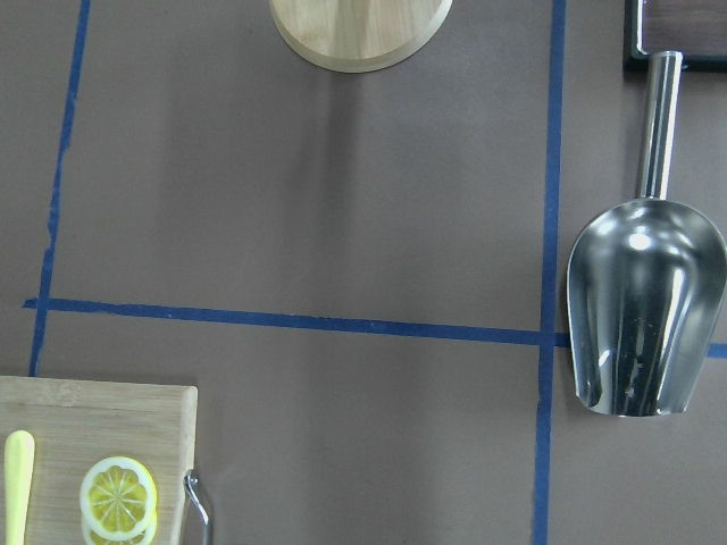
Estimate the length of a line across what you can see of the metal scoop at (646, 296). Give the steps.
Physical span ≈ 19.7 cm
Edge pixels: (646, 115), (646, 414)
Apparent span = 414 − 115 = 299 px
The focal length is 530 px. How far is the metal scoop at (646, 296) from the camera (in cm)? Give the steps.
Depth = focal length × physical span ÷ apparent span = 530 × 19.7 ÷ 299 = 34.9 cm
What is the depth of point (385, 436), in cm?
38.6
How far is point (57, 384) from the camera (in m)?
0.407
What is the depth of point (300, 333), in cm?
40.3
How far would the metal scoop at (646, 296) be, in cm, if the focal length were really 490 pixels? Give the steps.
Depth = focal length × physical span ÷ apparent span = 490 × 19.7 ÷ 299 = 32.3 cm
